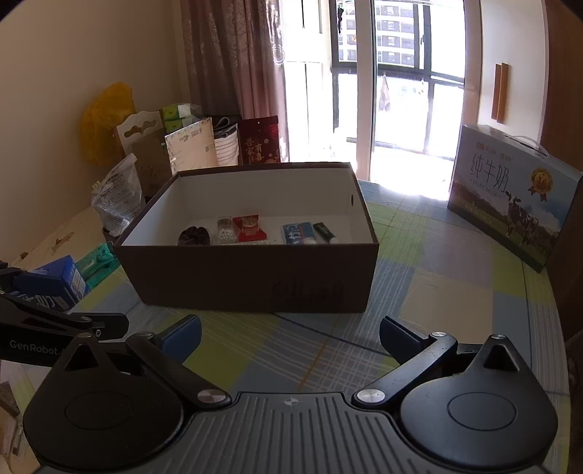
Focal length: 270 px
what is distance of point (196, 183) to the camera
Around 0.519 m.

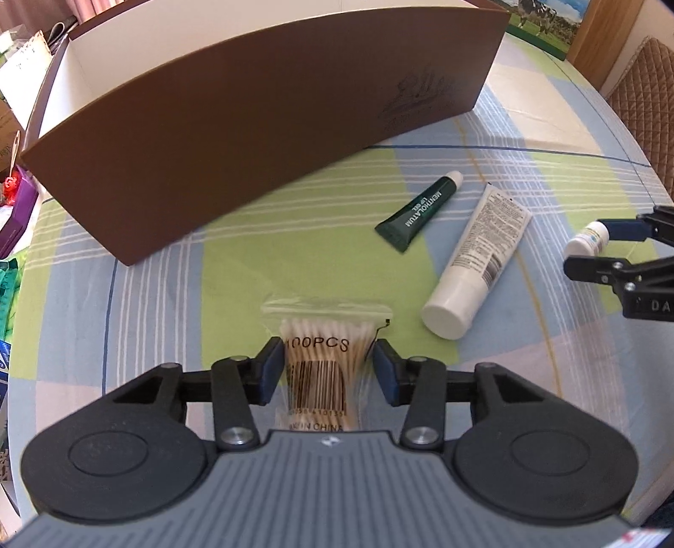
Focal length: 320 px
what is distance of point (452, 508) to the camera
Around 0.040 m.

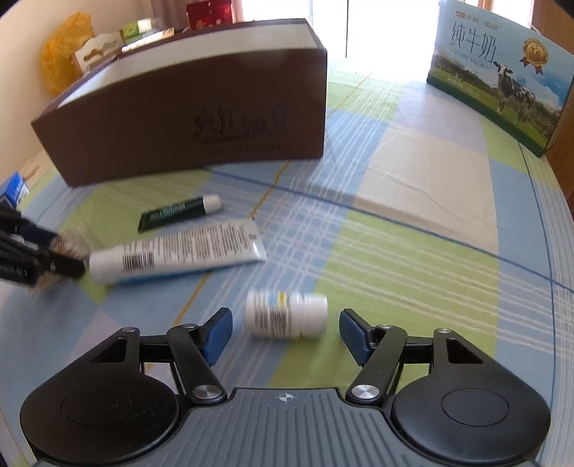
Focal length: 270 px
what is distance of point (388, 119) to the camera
Around 0.332 m.

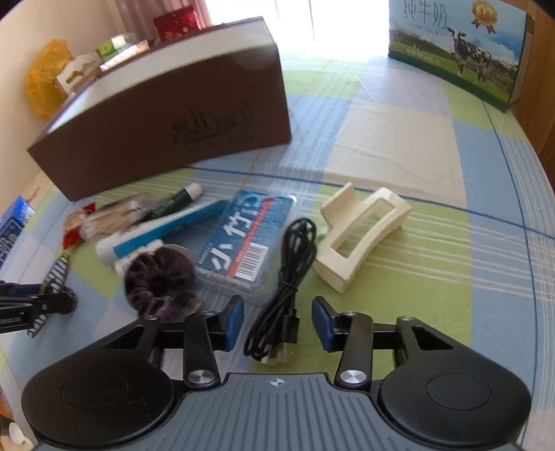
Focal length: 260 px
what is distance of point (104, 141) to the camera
Around 0.237 m.

